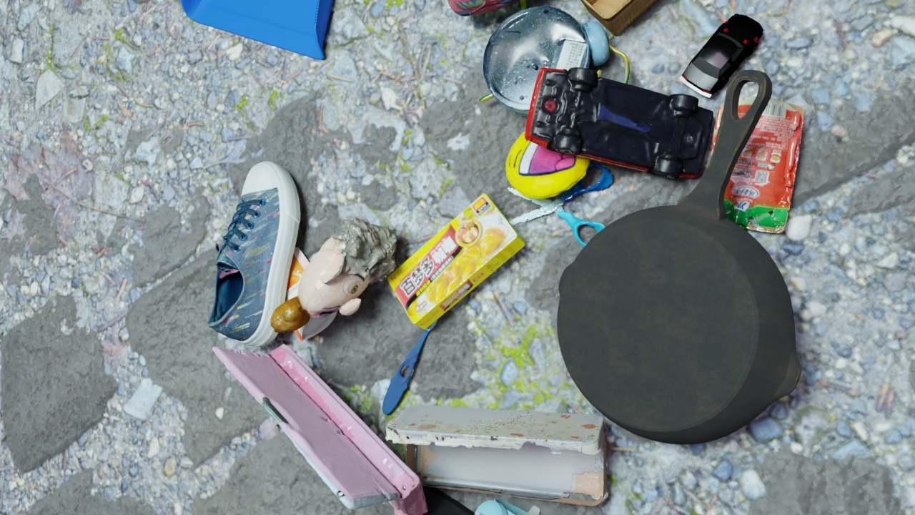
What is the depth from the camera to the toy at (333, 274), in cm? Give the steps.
Edge pixels: (382, 226), (286, 332)
Actual size across the view ~ 15.9 cm
Size in pixels = sqrt((382 - 286)**2 + (332 - 226)**2) = 143 px
Focal length ~ 660 px
Distance from the camera = focal length * actual size / size in pixels = 660 * 15.9 / 143 = 73.4 cm
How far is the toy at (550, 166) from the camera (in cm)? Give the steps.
Edge pixels: (511, 147), (584, 177)
Actual size across the view ~ 8.6 cm
Size in pixels = sqrt((584 - 511)**2 + (177 - 147)**2) = 79 px
Distance from the camera = focal length * actual size / size in pixels = 660 * 8.6 / 79 = 71.8 cm
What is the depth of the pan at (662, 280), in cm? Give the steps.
Edge pixels: (733, 75), (766, 408)
Actual size across the view ~ 30.8 cm
Size in pixels = sqrt((766 - 733)**2 + (408 - 75)**2) = 335 px
Distance from the camera = focal length * actual size / size in pixels = 660 * 30.8 / 335 = 60.7 cm
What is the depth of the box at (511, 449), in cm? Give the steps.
Edge pixels: (386, 439), (606, 453)
Actual size across the view ~ 22.7 cm
Size in pixels = sqrt((606 - 386)**2 + (453 - 439)**2) = 220 px
Distance from the camera = focal length * actual size / size in pixels = 660 * 22.7 / 220 = 68.1 cm
